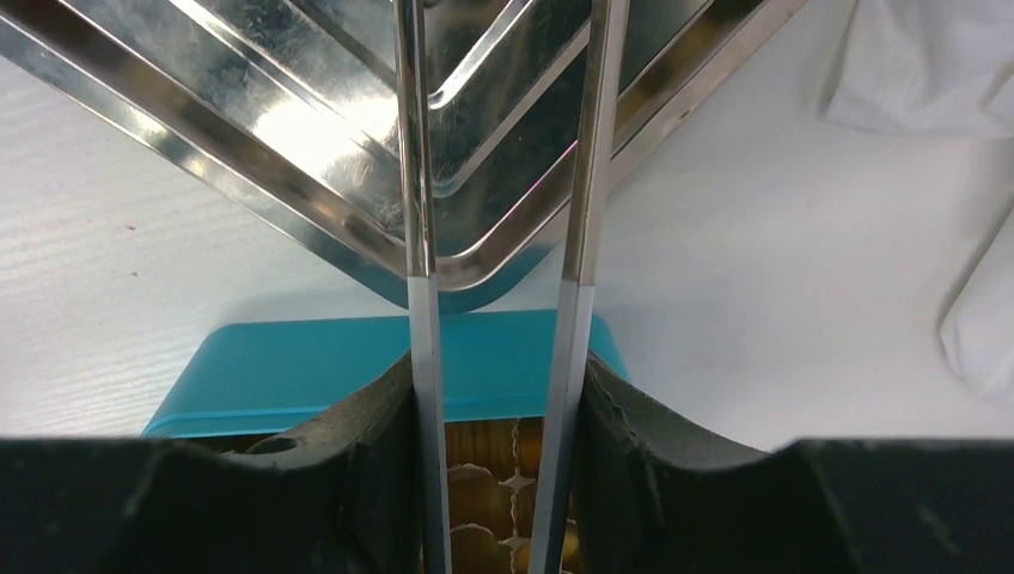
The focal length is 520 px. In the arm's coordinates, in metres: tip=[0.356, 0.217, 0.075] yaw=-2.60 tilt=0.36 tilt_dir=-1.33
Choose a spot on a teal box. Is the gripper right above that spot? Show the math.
Teal box: pixel (359, 359)
Where the gripper would land: (482, 249)
Error right in the picture ≈ -0.050 m
Error up in the picture ≈ -0.032 m
Picture right, in the arm's axes = (cos(yaw), sin(yaw)) = (cos(-2.60), sin(-2.60)) = (-0.857, -0.516)
Picture up, in the arm's axes = (-sin(yaw), cos(yaw)) = (0.516, -0.857)
Move = error right × picture right + error up × picture up = -0.050 × (-0.857, -0.516) + (-0.032) × (0.516, -0.857) = (0.026, 0.053) m
New position = tip + move = (0.356, 0.217) + (0.026, 0.053) = (0.382, 0.270) m
Length of the move = √(0.026² + 0.053²) = 0.059 m
Lined up (within 0.02 m)? 0.059 ≥ 0.02, so no
